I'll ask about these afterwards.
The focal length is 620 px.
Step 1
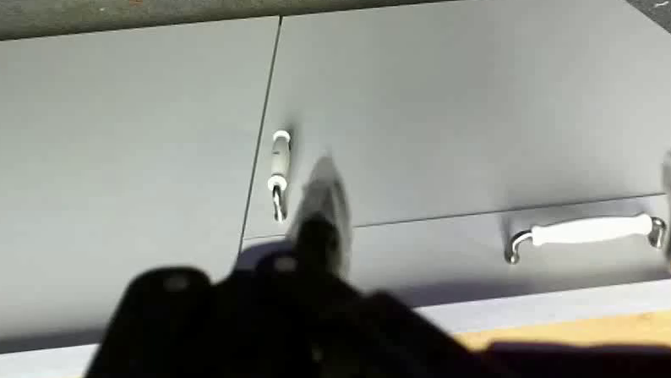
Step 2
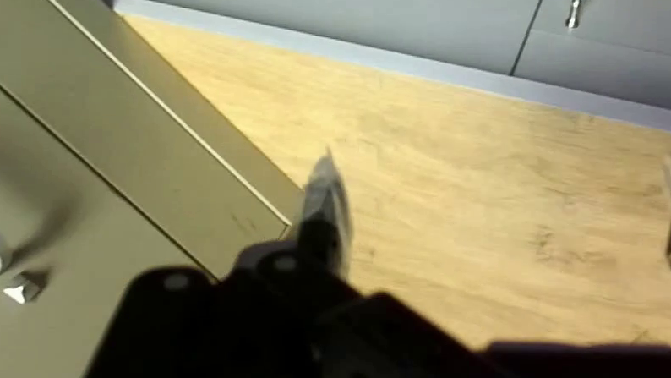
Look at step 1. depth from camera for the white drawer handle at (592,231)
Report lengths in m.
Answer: 0.537
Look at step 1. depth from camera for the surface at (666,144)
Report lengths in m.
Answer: 0.681
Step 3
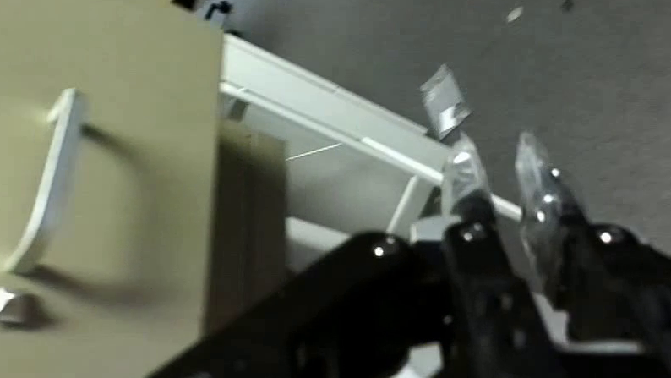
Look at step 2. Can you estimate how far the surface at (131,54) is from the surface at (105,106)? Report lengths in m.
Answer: 0.061
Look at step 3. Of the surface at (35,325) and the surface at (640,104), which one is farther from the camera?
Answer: surface at (640,104)
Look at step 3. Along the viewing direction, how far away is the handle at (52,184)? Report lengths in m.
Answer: 0.277
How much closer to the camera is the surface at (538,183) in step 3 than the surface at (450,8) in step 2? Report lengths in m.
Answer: 0.441
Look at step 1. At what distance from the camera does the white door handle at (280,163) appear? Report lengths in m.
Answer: 0.667
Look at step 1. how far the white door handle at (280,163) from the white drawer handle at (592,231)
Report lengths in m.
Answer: 0.320
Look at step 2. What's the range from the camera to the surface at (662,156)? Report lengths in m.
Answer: 0.420
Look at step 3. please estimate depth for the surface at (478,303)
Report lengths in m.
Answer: 0.098
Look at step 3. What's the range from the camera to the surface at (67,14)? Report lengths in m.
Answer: 0.378
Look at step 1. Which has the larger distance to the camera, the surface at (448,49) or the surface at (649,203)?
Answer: surface at (448,49)
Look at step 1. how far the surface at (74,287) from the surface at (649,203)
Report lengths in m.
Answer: 0.543
